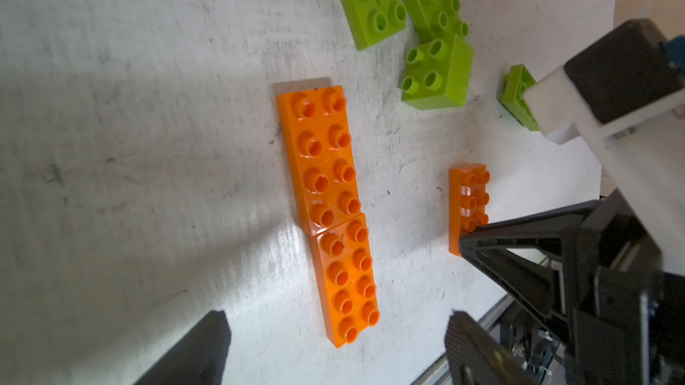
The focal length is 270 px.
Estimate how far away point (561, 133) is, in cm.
13.5
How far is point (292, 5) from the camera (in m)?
0.122
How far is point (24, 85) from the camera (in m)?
0.079
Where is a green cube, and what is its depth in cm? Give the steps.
Position in the image: (518, 80)
Opposite edges: (515, 65), (519, 122)
Apparent span = √((519 - 515)² + (122 - 65)²) = 57 px
True span ≈ 4.8 cm
Depth = focal length · true span / apparent span = 270 · 4.8 / 57 = 22.7 cm
